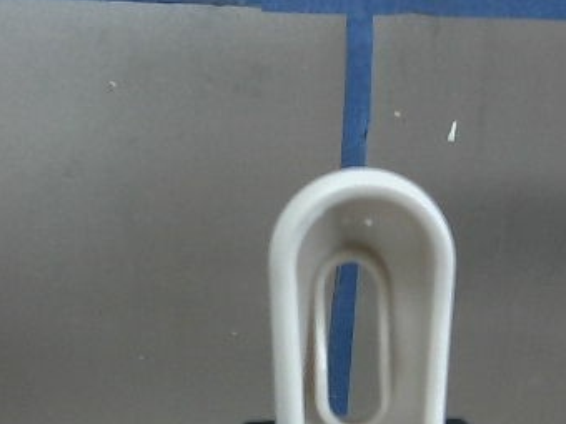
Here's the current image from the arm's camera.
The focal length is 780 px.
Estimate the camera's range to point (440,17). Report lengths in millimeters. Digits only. 301
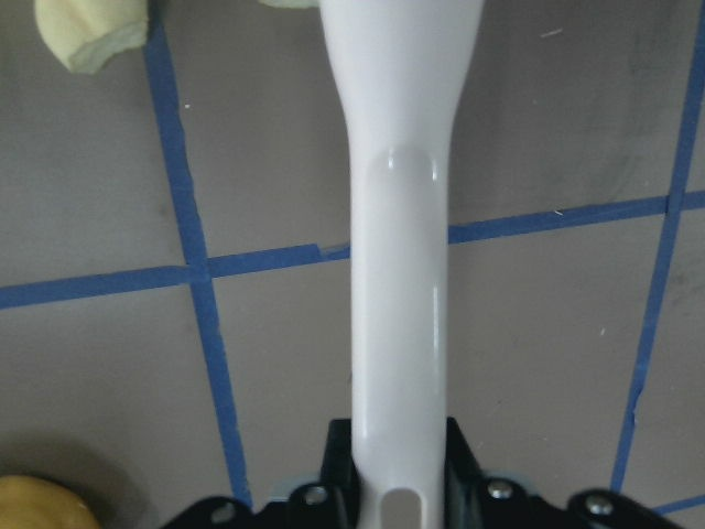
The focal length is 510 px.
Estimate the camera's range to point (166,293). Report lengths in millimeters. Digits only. 231
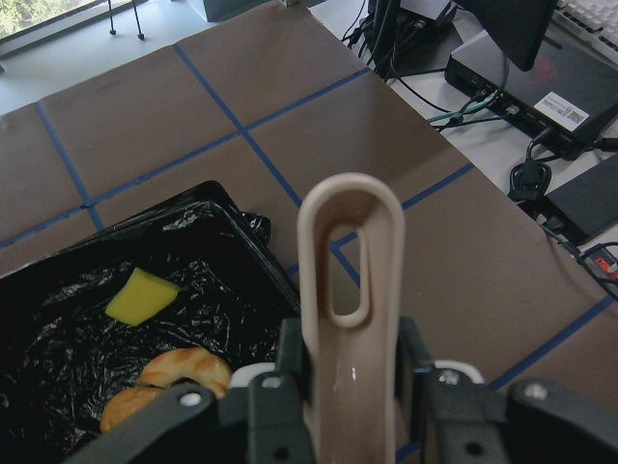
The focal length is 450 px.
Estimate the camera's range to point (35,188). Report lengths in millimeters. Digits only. 622
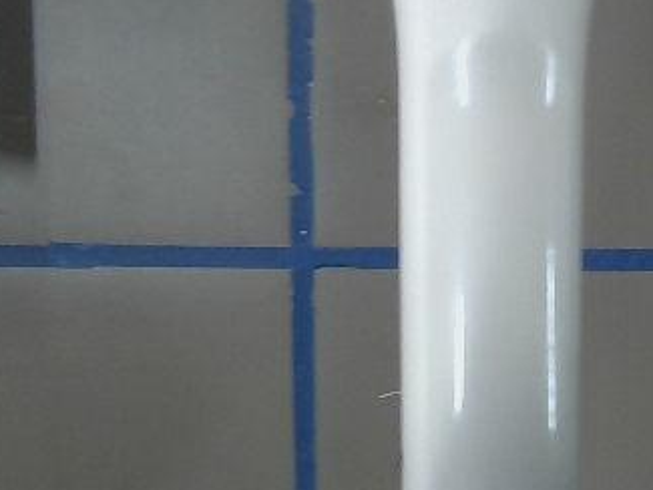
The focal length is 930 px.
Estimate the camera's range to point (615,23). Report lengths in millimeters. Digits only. 340
